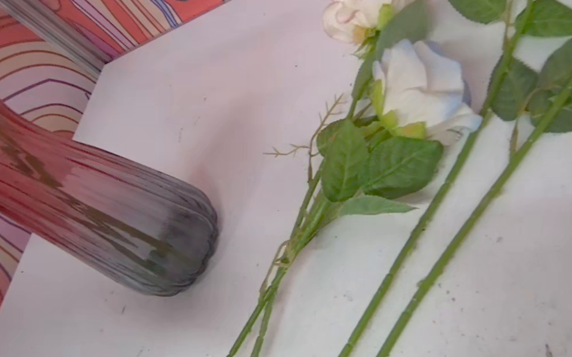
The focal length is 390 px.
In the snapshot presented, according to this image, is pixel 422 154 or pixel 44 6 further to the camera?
pixel 44 6

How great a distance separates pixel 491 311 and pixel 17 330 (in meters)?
0.57

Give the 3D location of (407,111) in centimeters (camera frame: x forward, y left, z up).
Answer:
(24.9, -7.9, 4.0)

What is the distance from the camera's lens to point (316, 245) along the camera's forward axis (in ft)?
0.97

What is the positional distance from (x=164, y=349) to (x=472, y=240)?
0.27m

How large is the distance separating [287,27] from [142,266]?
0.29 m

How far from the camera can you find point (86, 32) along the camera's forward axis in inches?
30.19

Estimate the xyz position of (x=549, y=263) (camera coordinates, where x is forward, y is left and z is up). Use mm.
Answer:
(198, -145, -44)

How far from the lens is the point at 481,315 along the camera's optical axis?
0.678 ft

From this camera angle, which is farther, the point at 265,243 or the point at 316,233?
the point at 265,243

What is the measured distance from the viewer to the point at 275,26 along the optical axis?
47.5cm

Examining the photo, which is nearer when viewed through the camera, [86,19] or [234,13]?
[234,13]

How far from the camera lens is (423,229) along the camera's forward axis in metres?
0.25

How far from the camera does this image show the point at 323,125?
0.32 metres

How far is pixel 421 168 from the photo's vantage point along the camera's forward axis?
255 millimetres

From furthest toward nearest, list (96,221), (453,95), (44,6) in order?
(44,6), (96,221), (453,95)

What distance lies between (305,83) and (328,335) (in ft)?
0.76

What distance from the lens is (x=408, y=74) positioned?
0.25m

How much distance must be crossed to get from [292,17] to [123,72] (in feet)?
1.19

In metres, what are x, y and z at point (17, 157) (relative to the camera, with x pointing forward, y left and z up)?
(0.262, 0.169, 0.011)

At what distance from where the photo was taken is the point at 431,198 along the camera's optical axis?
25.8cm

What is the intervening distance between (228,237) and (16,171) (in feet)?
0.53

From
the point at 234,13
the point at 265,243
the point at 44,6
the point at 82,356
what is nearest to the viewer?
the point at 265,243
